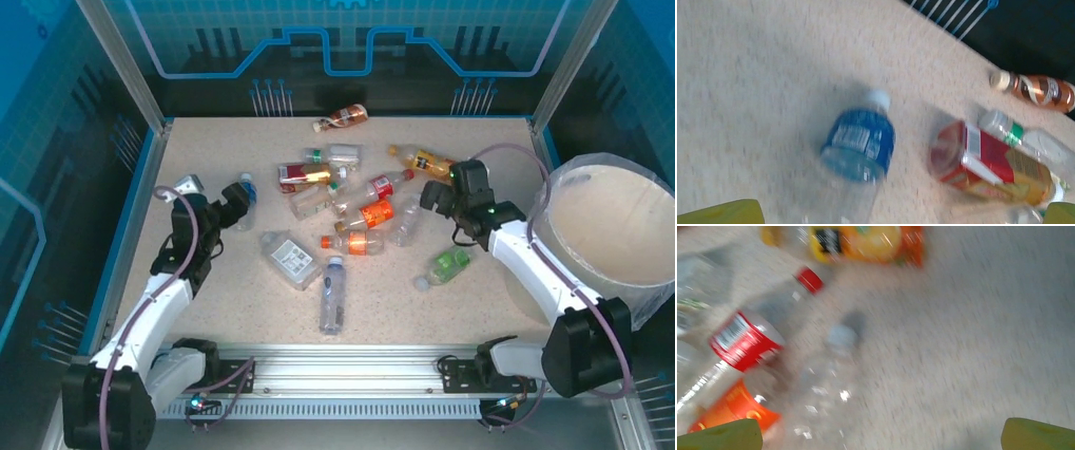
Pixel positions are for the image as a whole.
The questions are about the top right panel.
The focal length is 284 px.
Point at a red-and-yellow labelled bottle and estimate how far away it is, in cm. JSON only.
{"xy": [993, 166], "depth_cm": 30.2}
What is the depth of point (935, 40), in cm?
48.3
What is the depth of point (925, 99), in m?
0.40
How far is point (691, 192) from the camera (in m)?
0.22
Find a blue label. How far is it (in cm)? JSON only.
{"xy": [861, 135], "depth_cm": 24.4}
